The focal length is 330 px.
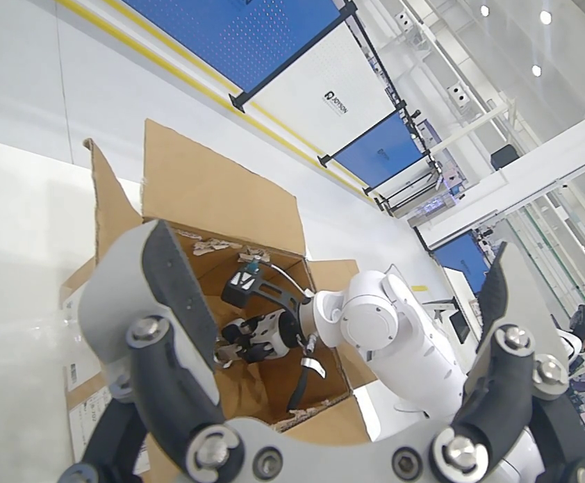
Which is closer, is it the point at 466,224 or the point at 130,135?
the point at 130,135

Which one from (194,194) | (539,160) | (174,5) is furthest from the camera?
(539,160)

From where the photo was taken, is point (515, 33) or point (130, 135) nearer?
point (130, 135)

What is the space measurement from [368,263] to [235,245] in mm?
3123

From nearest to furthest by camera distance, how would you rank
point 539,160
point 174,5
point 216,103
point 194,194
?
point 194,194
point 174,5
point 216,103
point 539,160

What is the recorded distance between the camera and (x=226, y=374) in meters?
0.539

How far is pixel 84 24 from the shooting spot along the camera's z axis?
5.620ft

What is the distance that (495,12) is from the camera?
5.699m

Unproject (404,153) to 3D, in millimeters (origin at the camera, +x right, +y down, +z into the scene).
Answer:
(1467, -1168, 4193)

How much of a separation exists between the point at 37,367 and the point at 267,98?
2.777 m

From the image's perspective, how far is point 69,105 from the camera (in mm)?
1381

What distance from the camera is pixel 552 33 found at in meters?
5.154

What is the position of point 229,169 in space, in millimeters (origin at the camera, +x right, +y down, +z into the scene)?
(-88, -102, 481)

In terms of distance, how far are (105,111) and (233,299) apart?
1.458 meters

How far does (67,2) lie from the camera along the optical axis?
1666 millimetres

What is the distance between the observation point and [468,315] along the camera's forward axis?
2268mm

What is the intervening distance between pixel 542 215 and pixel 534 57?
3121mm

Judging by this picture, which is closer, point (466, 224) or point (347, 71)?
point (347, 71)

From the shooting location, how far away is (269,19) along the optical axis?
217.1 cm

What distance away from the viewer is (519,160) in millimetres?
5174

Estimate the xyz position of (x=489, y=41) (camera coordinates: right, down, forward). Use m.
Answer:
(3.921, -4.046, 5.951)

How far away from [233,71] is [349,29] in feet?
3.042

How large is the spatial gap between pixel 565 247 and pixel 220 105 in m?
7.102
